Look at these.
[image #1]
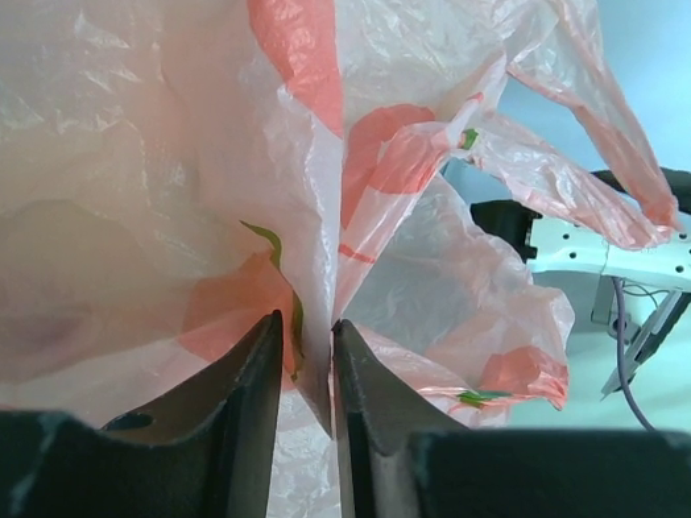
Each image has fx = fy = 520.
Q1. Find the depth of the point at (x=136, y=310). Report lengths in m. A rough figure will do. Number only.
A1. 0.18

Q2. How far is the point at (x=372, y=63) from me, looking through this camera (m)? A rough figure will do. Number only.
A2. 0.21

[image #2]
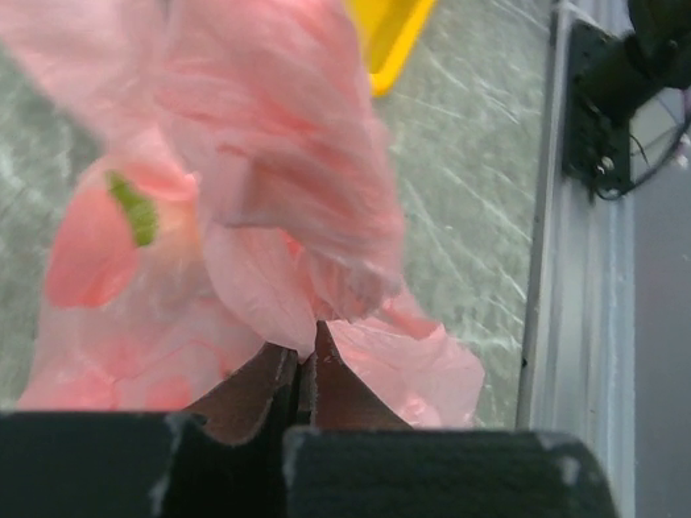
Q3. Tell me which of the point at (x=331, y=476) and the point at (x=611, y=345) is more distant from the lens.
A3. point at (x=611, y=345)

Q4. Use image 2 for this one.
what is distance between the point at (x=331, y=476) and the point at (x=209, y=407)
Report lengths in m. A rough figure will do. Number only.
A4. 0.06

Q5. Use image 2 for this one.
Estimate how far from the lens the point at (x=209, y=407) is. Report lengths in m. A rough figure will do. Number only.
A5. 0.08

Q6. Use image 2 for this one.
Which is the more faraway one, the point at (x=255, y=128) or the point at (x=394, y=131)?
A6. point at (x=394, y=131)

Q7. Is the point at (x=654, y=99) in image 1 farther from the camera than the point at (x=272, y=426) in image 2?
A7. Yes.

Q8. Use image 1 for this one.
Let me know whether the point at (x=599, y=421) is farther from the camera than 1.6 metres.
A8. No.

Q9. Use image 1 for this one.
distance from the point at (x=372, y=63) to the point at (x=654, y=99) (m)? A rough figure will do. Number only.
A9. 0.68

